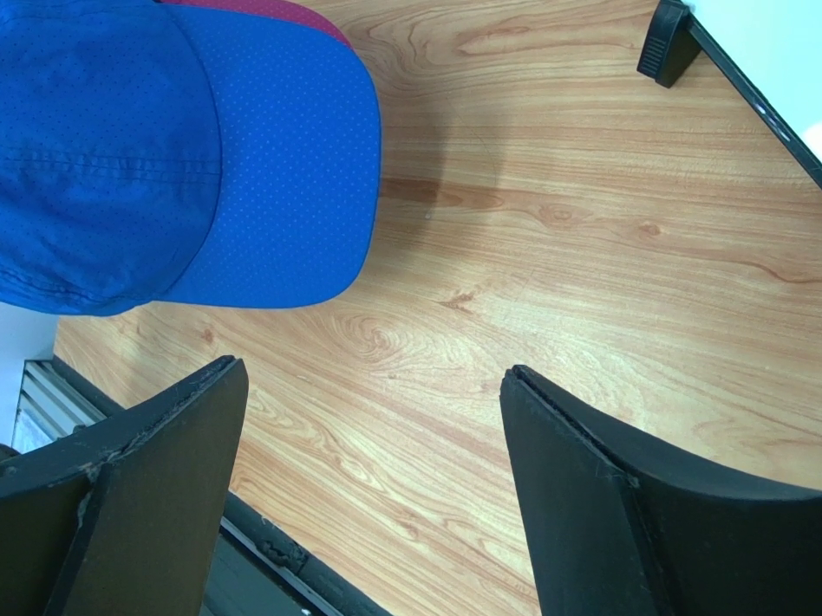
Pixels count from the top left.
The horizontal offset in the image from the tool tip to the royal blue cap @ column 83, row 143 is 12.8 cm left.
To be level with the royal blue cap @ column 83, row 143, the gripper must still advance 13.3 cm.
